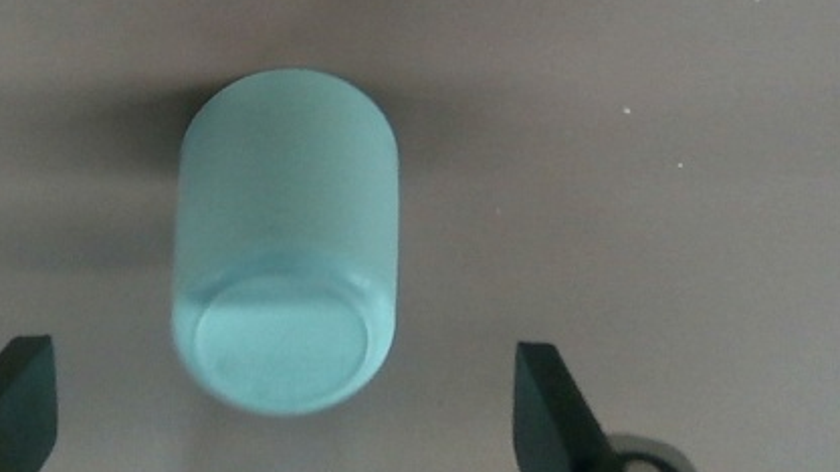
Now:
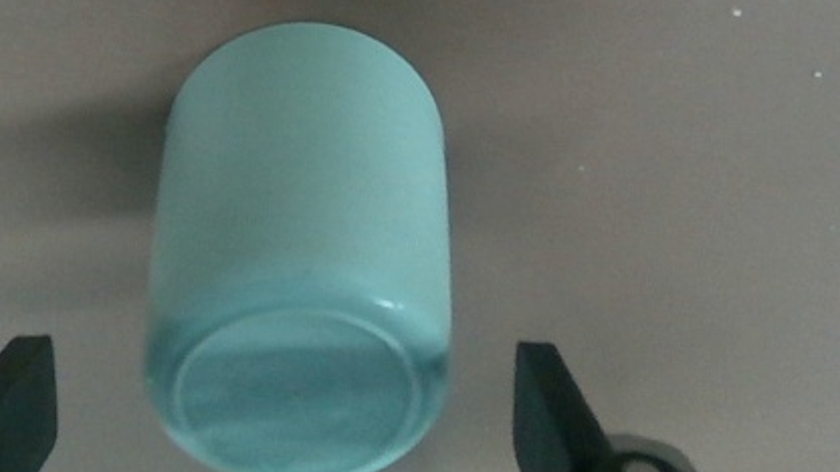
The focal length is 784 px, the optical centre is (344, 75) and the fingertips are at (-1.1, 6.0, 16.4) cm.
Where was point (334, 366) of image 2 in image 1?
[313, 321]
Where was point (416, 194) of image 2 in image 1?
[380, 207]
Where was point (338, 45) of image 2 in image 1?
[334, 88]
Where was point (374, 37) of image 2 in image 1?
[358, 83]
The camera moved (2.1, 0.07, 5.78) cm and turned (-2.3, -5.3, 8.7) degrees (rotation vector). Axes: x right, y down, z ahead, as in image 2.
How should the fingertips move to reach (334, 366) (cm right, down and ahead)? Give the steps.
Match in image 1: (313, 321)
Lens distortion: small
With the camera's turn undone = (313, 321) rotated by (2.3, 5.3, -8.7) degrees = (420, 284)
Parallax in x = 420 - 334 = 86 px
Pixels from centre = 420 - 344 = 76 px
Depth = (focal length · move right - pixels from centre · move ahead) / parallax = (784 · 2.1 - 76 · 5.78) / 86 = (1646.4 - 439.28) / 86 = 1207.12 / 86 = 14.0 cm
Right of the camera = (x - centre x) · depth / focal length = (334 - 344) · 14.0 / 784 = -0.2 cm
Down from the camera = (y - centre y) · depth / focal length = (366 - 75) · 14.0 / 784 = 5.2 cm
Offset = (right, down, depth) - fingertips = (-0.2, 5.2, 14.0) - (-1.1, 6.0, 16.4) = (0.9, -0.8, -2.4) cm
If I closed now, would that point be between the fingertips? yes
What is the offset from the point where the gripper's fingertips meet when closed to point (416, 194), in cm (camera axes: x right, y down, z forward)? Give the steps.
Match in image 1: (380, 207)
Lens distortion: small
With the camera's turn undone = (380, 207) rotated by (2.3, 5.3, -8.7) degrees = (470, 164)
Parallax in x = 470 - 416 = 54 px
Pixels from centre = 470 - 344 = 126 px
Depth = (focal length · move right - pixels from centre · move ahead) / parallax = (784 · 2.1 - 126 · 5.78) / 54 = (1646.4 - 728.28) / 54 = 918.12 / 54 = 17.0 cm
Right of the camera = (x - centre x) · depth / focal length = (416 - 344) · 17.0 / 784 = 1.6 cm
Down from the camera = (y - centre y) · depth / focal length = (194 - 75) · 17.0 / 784 = 2.6 cm
Offset = (right, down, depth) - fingertips = (1.6, 2.6, 17.0) - (-1.1, 6.0, 16.4) = (2.7, -3.4, 0.6) cm
If I closed now, would that point be between the fingertips? no
